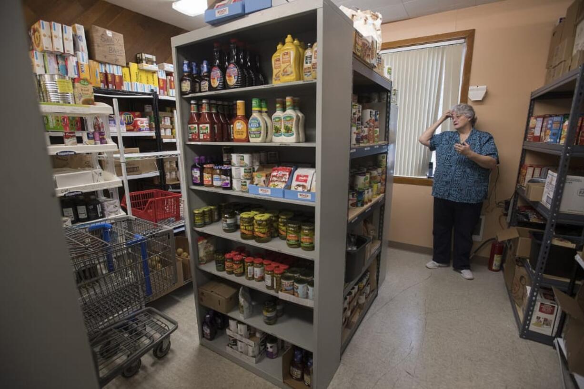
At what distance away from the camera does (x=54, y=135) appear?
221 cm

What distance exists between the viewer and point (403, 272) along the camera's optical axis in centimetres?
323

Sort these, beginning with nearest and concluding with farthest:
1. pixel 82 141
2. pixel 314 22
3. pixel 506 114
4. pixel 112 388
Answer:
pixel 314 22 → pixel 112 388 → pixel 82 141 → pixel 506 114

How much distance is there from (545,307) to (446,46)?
282 centimetres

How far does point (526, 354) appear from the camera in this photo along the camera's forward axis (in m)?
2.01

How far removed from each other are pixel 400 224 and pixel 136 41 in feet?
13.8

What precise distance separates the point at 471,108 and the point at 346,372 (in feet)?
8.87

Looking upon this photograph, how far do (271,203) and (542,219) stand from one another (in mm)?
2493

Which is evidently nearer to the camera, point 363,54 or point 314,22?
point 314,22

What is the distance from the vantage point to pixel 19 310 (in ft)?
1.41

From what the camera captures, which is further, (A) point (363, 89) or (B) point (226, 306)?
(A) point (363, 89)

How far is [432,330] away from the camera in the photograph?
7.47 ft

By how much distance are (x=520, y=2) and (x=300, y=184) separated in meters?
3.19

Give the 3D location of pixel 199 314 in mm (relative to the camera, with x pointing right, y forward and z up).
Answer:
(-705, 2123, -914)

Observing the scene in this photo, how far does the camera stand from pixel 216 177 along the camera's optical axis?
6.06 ft

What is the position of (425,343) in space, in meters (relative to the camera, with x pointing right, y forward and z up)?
(1.03, 2.14, -1.15)

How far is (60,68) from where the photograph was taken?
2.70 meters

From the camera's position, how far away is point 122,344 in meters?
1.81

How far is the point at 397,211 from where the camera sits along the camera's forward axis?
3.82m

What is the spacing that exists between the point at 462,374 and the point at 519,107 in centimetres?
271

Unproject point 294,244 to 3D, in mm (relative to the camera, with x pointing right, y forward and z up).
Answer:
(13, 1621, -289)

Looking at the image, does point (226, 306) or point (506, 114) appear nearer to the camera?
point (226, 306)

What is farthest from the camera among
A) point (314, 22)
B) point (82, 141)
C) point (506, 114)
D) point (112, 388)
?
point (506, 114)
